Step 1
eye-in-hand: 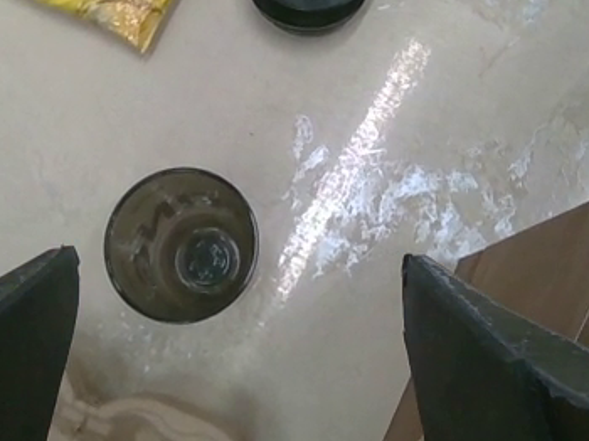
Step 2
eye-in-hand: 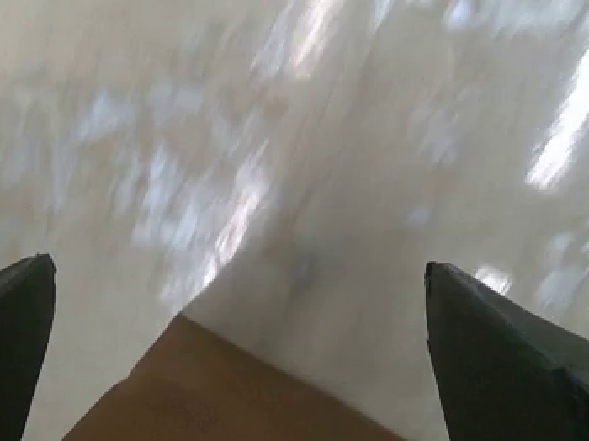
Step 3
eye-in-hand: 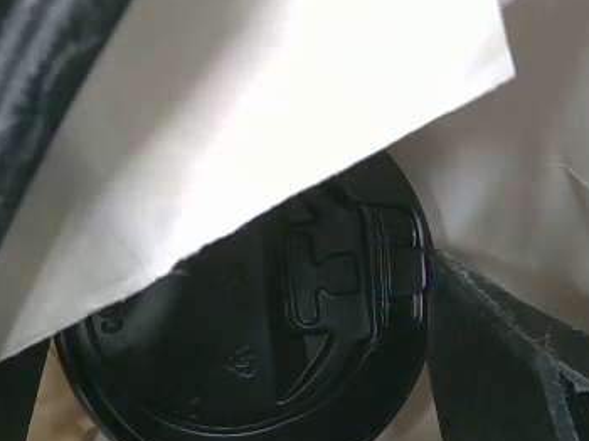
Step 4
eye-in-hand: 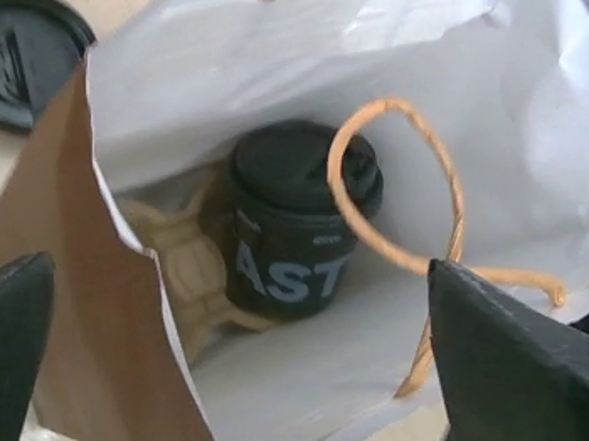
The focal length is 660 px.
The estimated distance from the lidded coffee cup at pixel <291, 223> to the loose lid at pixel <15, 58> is 20.2 centimetres.
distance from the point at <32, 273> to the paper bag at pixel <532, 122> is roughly 23.0 centimetres
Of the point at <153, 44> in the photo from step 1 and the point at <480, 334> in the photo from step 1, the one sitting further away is the point at <153, 44> in the photo from step 1.
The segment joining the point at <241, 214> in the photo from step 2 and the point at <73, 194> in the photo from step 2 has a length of 7.3 centimetres.
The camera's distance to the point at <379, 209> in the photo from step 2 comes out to 25.2 centimetres.
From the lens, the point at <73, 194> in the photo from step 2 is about 27.3 centimetres away.
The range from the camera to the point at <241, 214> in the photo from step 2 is 26.2 centimetres.
